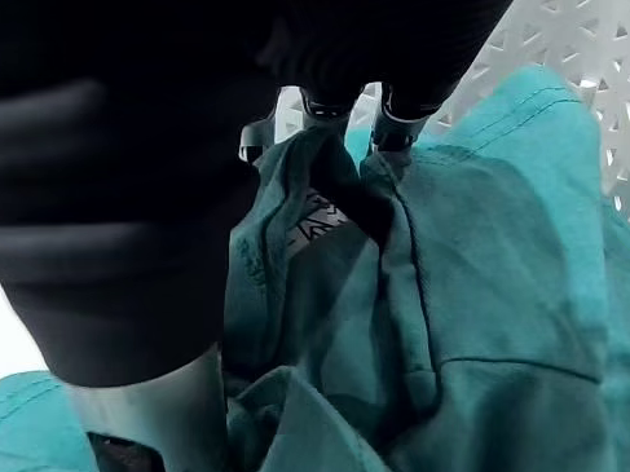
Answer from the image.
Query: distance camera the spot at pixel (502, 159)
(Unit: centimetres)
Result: 15.5 cm.
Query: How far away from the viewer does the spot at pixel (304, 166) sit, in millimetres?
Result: 127 mm.
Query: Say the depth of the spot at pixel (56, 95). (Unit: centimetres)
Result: 4.2 cm.
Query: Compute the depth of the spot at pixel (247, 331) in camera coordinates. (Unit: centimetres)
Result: 11.0 cm.
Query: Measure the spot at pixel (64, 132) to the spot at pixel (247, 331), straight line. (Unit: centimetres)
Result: 7.8 cm.
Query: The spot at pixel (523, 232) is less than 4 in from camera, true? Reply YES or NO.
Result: NO.
